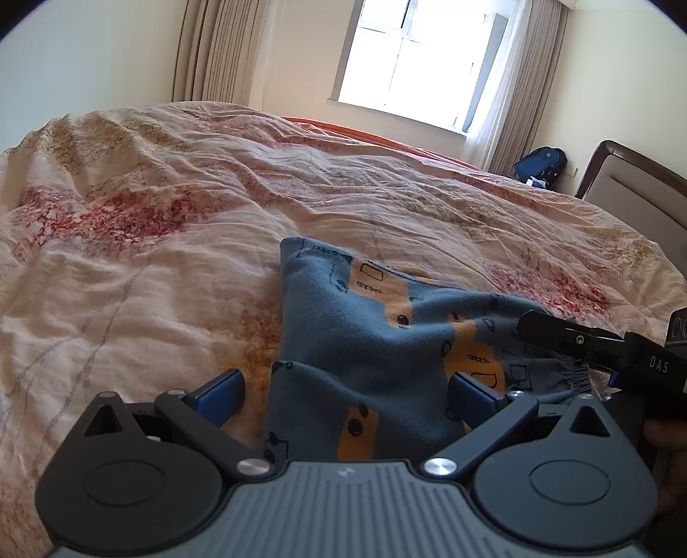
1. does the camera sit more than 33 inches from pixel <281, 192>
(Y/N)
N
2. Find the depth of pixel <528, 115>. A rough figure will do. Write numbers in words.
Eighty-six inches
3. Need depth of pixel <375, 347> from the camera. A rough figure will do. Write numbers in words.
Six inches
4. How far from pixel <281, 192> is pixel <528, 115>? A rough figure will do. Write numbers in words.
One hundred sixteen inches
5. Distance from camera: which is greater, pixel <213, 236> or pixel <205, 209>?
Pixel <205, 209>
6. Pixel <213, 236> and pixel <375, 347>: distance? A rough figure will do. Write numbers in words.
Seven inches
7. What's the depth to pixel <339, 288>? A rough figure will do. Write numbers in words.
Seven inches
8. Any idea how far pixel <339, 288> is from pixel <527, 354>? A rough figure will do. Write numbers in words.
Five inches
